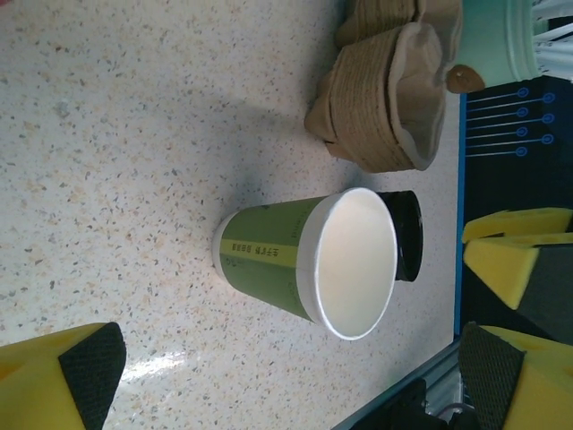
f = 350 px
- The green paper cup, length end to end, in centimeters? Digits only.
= 11.4
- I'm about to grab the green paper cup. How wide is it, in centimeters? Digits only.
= 7.5
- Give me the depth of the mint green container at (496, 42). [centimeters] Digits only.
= 36.0
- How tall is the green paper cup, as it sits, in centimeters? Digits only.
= 11.0
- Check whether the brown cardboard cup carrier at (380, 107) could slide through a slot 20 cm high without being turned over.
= yes
